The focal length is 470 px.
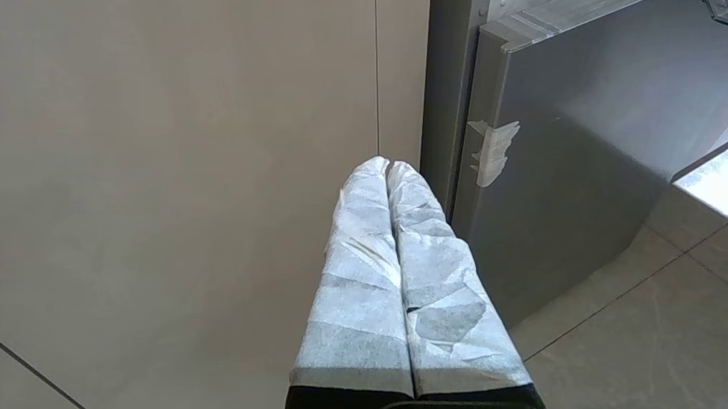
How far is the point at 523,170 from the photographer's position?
2.137ft

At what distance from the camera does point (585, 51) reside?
1.779ft

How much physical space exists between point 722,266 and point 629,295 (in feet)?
0.887

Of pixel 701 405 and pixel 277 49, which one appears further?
pixel 701 405

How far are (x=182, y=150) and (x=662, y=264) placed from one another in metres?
1.275

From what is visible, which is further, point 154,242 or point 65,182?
point 154,242

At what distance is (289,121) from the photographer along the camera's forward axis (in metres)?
0.489

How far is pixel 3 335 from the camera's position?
47.3 cm

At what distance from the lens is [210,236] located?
53.6 cm

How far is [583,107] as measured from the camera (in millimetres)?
624

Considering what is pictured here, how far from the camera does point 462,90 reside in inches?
22.29

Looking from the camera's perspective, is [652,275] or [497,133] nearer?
[497,133]

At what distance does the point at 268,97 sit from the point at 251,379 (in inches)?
21.61

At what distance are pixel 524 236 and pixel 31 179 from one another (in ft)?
2.285

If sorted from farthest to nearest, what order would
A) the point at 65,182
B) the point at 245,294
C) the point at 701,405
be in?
the point at 701,405 → the point at 245,294 → the point at 65,182

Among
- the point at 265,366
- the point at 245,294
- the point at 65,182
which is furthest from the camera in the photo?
the point at 265,366

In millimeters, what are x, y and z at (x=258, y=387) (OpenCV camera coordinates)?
(-192, 328, 844)

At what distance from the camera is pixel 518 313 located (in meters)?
1.111

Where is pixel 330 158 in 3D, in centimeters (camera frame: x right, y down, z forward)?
(-4.0, -5.5, 55.8)

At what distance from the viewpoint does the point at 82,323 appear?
1.703 feet

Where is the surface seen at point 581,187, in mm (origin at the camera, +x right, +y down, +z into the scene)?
(361, -29, 800)

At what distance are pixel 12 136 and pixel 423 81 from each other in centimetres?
41.0

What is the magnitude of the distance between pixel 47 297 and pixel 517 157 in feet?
1.851
